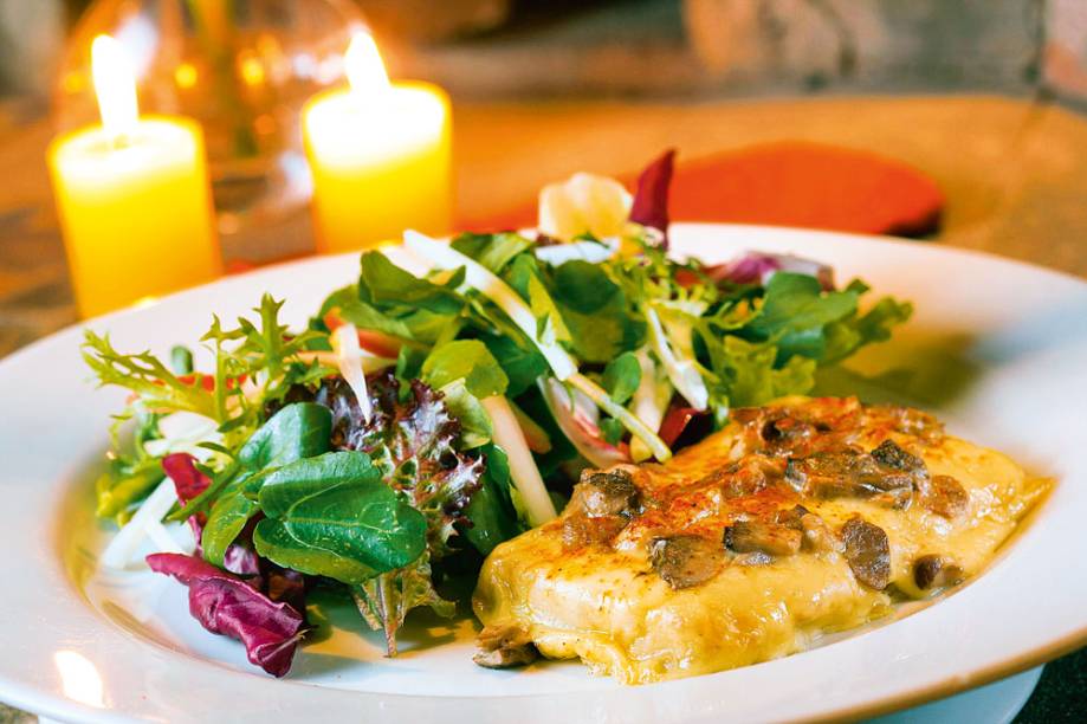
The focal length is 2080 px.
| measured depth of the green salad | 49 cm |
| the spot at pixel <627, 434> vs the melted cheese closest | The melted cheese |
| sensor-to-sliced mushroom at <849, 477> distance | 46 cm |
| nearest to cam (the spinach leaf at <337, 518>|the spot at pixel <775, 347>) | The spinach leaf at <337, 518> |
